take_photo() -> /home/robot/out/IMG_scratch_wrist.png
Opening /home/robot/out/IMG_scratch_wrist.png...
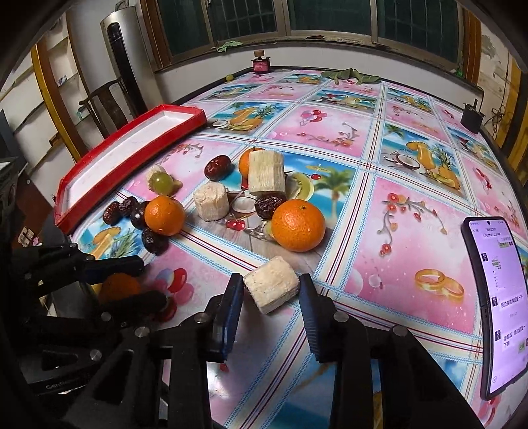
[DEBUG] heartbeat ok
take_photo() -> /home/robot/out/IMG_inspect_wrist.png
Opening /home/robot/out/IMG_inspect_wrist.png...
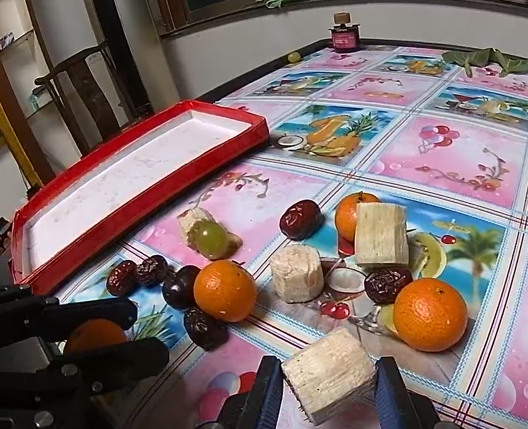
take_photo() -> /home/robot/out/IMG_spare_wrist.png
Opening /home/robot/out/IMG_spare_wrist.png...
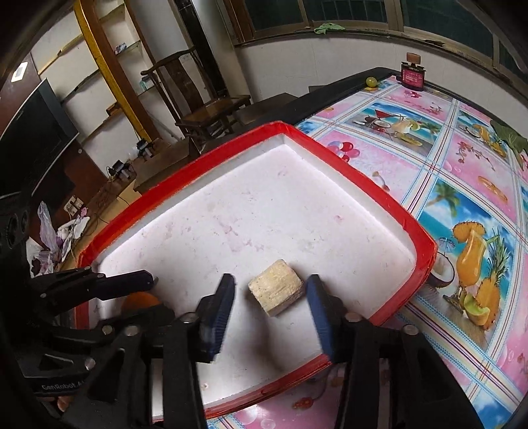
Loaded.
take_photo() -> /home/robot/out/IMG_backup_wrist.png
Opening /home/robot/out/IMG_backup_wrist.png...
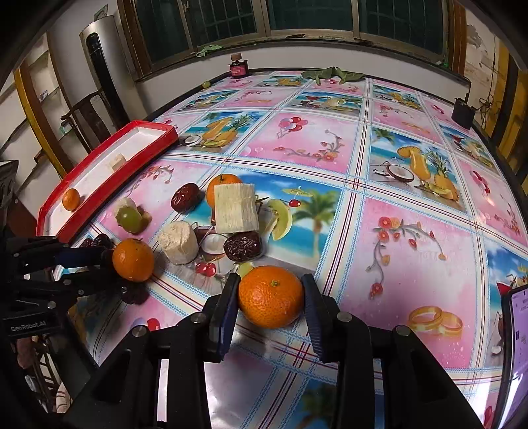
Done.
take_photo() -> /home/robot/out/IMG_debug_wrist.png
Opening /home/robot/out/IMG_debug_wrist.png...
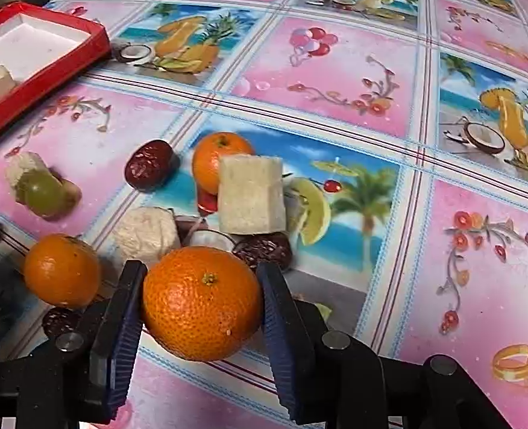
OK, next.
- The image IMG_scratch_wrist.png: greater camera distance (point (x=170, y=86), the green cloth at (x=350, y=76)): point (x=170, y=86)
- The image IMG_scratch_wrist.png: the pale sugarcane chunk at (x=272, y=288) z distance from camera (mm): 108
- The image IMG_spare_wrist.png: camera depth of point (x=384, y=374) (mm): 87
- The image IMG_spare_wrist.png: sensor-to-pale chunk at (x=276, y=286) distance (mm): 112
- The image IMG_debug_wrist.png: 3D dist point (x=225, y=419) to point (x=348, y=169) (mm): 146
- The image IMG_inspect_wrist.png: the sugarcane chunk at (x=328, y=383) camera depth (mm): 98
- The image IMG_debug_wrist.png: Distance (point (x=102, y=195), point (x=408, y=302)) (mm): 174
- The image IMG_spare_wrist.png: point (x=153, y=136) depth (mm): 1485
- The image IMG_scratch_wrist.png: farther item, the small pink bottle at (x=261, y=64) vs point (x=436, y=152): small pink bottle at (x=261, y=64)
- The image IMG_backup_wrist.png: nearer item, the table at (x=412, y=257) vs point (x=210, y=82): table at (x=412, y=257)
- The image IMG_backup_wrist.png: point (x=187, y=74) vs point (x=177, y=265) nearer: point (x=177, y=265)
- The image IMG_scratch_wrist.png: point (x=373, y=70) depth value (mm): 853
